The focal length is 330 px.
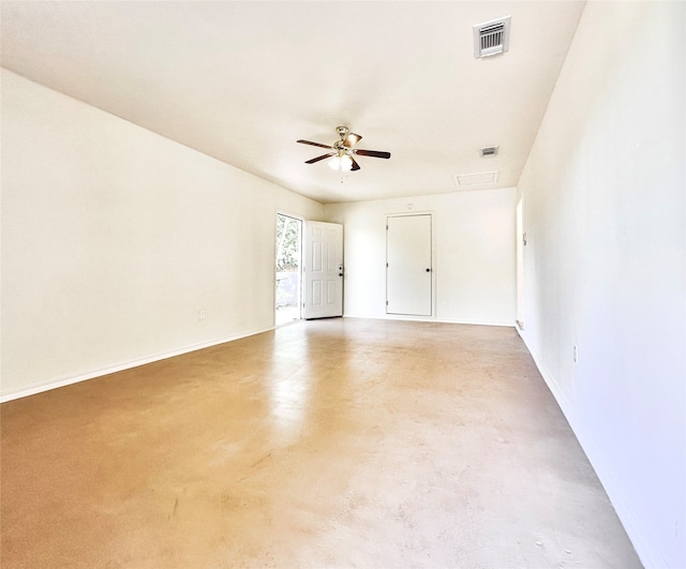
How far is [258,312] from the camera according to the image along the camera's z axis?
5293 millimetres

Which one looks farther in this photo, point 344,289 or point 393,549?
point 344,289

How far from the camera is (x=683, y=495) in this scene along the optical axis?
899 millimetres

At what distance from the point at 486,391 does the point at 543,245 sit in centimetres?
138

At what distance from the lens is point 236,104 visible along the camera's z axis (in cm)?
294

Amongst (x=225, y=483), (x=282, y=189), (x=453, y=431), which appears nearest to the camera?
(x=225, y=483)

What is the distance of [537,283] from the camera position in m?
3.31

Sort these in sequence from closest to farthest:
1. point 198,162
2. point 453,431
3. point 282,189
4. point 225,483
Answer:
point 225,483 → point 453,431 → point 198,162 → point 282,189

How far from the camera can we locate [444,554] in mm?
1141

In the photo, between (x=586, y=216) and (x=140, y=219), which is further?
(x=140, y=219)

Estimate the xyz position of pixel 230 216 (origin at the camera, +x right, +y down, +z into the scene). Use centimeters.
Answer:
(-157, -95, 467)

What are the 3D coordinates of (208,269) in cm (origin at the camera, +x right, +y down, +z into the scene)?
(-174, -19, 432)

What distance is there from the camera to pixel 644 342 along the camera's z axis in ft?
3.71

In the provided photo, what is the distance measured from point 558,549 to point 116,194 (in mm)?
4007

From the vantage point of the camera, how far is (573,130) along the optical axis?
201 cm

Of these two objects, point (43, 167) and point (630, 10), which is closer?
point (630, 10)

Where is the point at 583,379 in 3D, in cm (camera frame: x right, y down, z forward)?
(133, 53, 184)

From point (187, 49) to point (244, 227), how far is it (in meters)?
2.84

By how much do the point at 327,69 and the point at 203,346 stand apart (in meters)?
3.39

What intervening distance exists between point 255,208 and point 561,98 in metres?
4.03

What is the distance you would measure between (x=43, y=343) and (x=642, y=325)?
3789mm

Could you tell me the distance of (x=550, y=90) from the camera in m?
2.67

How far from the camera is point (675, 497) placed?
94 centimetres
